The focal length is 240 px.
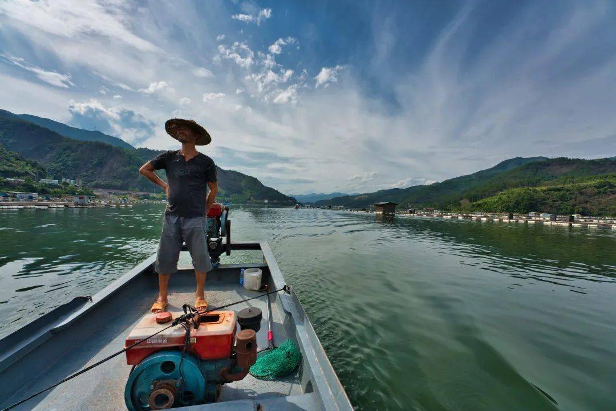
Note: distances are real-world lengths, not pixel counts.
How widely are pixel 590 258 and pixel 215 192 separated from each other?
21.7 metres

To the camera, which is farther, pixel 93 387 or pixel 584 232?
pixel 584 232

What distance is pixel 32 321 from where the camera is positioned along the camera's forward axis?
2.19 metres

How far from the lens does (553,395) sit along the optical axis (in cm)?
334

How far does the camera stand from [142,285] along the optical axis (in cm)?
421

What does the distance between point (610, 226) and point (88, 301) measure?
75.1m

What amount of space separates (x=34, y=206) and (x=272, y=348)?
7381 centimetres

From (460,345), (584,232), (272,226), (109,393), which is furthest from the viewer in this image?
(584,232)

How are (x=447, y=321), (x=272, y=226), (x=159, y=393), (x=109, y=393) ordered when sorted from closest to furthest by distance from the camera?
(x=159, y=393) → (x=109, y=393) → (x=447, y=321) → (x=272, y=226)

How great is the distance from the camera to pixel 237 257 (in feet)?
37.6

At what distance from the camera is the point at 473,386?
3467 millimetres

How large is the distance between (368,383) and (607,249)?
85.9 ft

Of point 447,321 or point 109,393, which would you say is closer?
point 109,393

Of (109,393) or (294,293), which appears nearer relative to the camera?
(109,393)

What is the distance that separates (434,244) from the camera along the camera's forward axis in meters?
17.5

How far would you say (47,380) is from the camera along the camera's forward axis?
214 cm

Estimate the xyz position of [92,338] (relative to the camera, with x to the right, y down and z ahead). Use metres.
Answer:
(-2.54, 1.57, 2.83)

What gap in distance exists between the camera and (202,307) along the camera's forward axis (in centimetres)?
283

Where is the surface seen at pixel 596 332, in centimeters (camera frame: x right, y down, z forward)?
(618, 272, 514)

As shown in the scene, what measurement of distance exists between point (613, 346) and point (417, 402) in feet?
15.2

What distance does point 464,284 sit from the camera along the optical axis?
812cm

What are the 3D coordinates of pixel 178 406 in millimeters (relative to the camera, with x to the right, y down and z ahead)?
(-926, 1444, 1724)

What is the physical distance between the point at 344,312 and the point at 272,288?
2245mm
